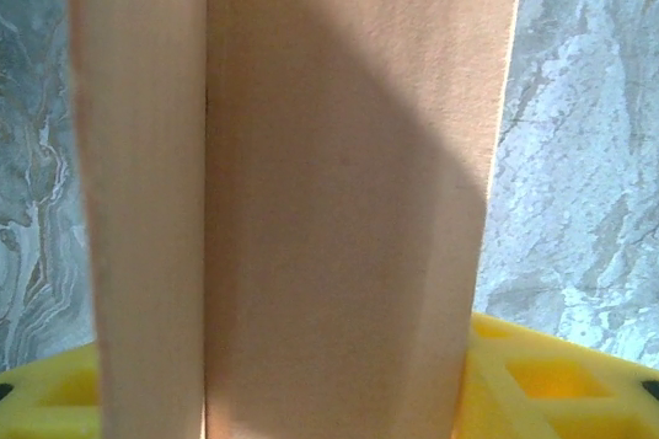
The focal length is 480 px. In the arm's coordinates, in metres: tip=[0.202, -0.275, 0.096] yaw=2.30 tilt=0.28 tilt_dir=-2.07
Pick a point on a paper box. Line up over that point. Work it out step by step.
Paper box: pixel (333, 106)
Where the gripper would land: (321, 337)
Error right in the picture ≈ 0.005 m
Error up in the picture ≈ 0.046 m
Picture right, in the arm's axes = (cos(yaw), sin(yaw)) = (cos(2.30), sin(2.30)) = (-0.666, 0.746)
Picture up, in the arm's axes = (-sin(yaw), cos(yaw)) = (-0.746, -0.666)
Move = error right * picture right + error up * picture up = 0.005 * (-0.666, 0.746) + 0.046 * (-0.746, -0.666) = (-0.038, -0.027) m
Target = tip + move = (0.202, -0.275) + (-0.038, -0.027) = (0.164, -0.302) m
Distance to move = sqrt((-0.038)^2 + (-0.027)^2) = 0.047 m
Lined up before the move (within 0.02 m)? 0.047 >= 0.02, so no
